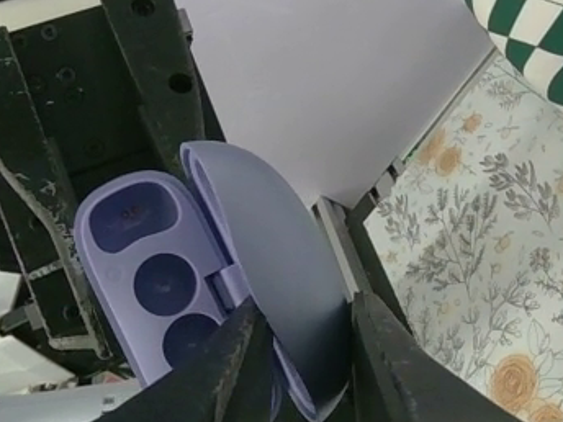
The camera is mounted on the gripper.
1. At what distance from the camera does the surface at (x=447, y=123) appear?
63.6 centimeters.
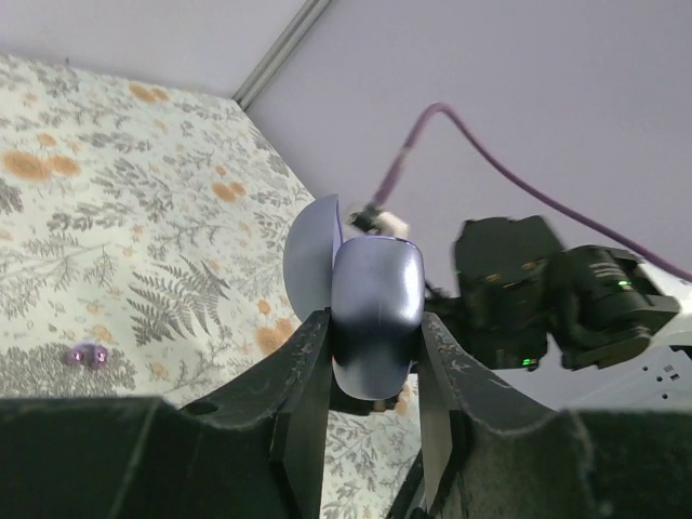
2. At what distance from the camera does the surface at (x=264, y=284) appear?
63.7 centimeters.
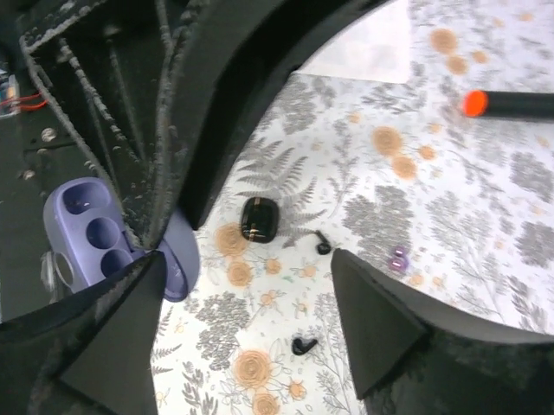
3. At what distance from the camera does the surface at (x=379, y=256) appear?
46.1 centimeters.
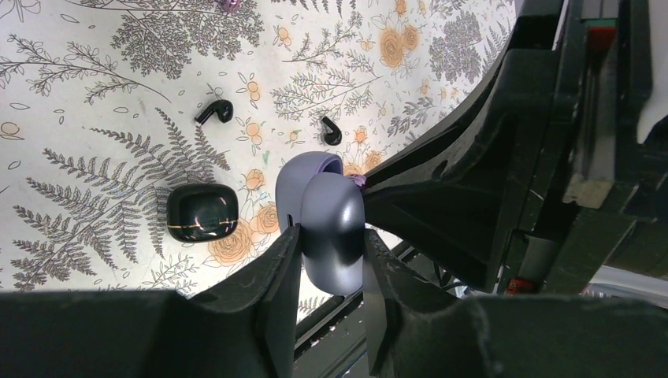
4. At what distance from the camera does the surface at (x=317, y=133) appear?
34.4 centimeters.
